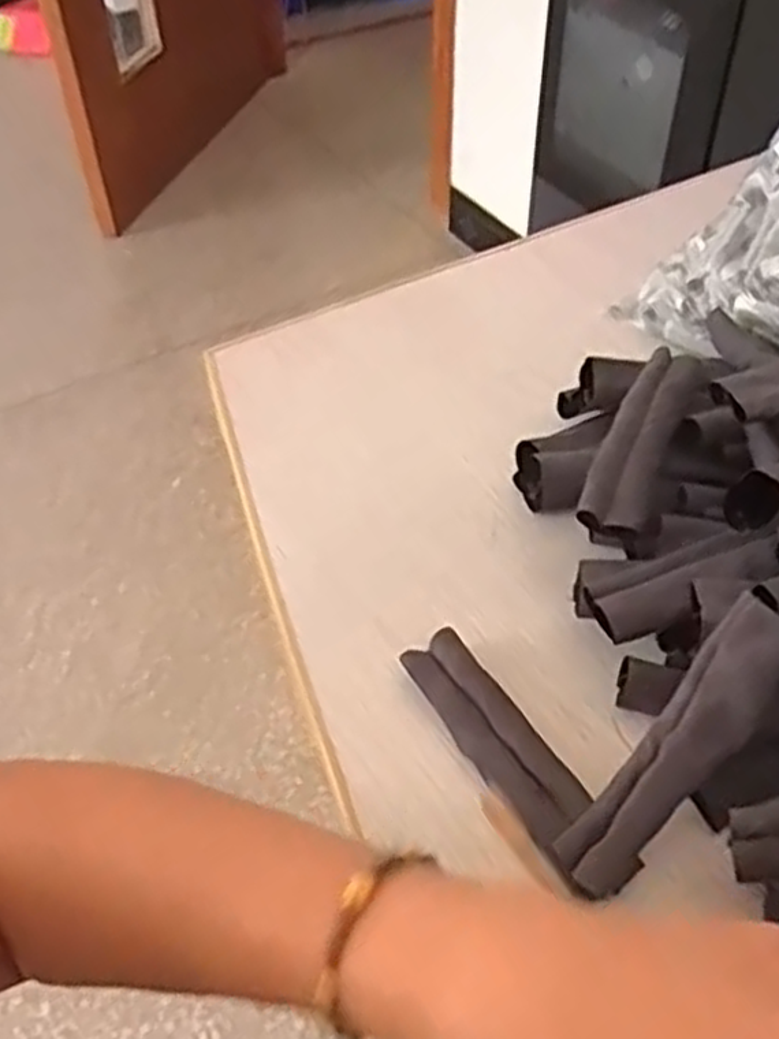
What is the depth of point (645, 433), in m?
0.533
